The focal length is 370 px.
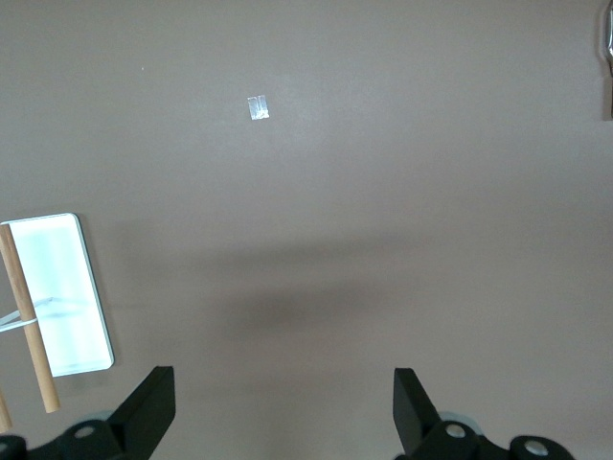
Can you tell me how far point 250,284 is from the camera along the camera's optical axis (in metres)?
0.561

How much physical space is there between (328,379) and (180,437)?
0.852 ft

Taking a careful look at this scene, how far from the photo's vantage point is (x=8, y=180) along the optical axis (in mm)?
521

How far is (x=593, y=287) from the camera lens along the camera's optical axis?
584 millimetres

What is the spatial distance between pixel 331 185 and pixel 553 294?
0.393 meters

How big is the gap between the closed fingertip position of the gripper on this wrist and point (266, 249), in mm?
394

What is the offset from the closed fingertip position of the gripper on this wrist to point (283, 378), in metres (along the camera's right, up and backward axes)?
(-0.030, -0.167, -0.425)

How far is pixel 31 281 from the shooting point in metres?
0.544

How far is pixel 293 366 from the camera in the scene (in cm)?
58.7

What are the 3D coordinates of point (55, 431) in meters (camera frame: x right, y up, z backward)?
(-0.407, -0.316, -0.589)

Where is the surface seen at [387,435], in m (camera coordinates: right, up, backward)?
(0.130, -0.336, -0.614)

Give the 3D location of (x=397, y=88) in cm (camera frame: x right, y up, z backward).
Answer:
(12.5, 20.5, -52.1)

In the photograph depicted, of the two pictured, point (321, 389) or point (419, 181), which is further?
point (321, 389)

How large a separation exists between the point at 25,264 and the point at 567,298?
2.725 ft

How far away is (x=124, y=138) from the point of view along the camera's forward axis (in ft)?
1.698

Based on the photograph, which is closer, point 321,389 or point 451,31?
point 451,31

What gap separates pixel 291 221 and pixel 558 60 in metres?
0.444

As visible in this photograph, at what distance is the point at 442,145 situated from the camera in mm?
536

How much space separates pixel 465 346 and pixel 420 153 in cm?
31.4

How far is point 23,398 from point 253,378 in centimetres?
36.0

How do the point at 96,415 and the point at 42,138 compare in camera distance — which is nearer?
the point at 42,138

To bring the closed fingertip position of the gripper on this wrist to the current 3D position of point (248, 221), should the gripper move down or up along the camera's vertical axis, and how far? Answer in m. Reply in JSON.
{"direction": "up", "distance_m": 0.080}

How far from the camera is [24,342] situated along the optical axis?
562 mm

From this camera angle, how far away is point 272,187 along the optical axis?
0.537 m

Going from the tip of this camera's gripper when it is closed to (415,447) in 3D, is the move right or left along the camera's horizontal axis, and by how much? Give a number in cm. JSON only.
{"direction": "right", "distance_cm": 4.3}
